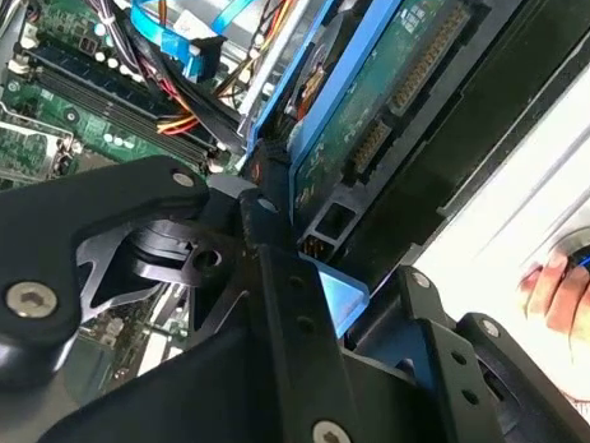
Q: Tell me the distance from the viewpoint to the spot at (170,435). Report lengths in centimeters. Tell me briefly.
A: The distance between the lens and the spot at (170,435) is 6.1 centimeters.
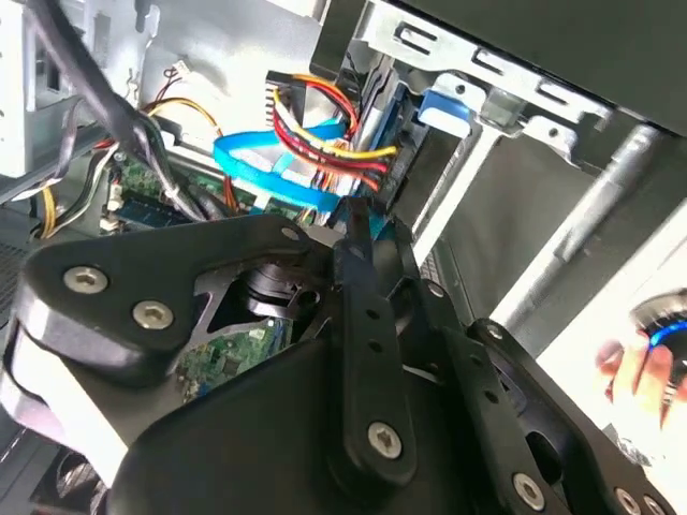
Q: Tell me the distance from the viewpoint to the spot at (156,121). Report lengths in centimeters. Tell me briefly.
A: The distance between the lens and the spot at (156,121) is 30.1 centimeters.
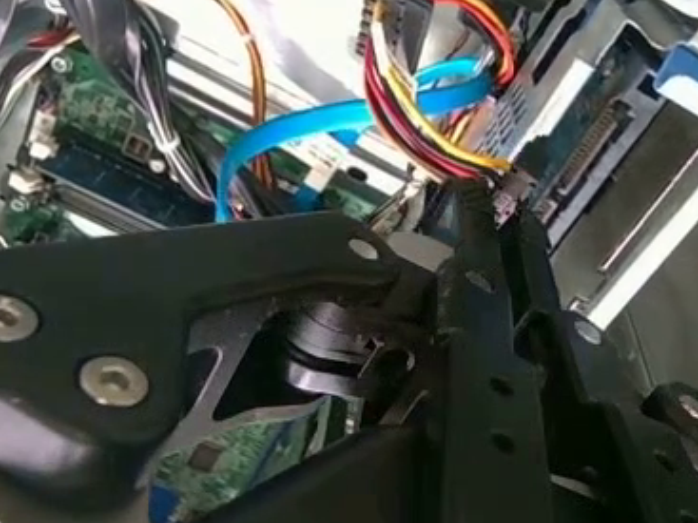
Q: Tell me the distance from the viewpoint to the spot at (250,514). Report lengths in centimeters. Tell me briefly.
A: The distance between the lens and the spot at (250,514) is 6.9 centimeters.
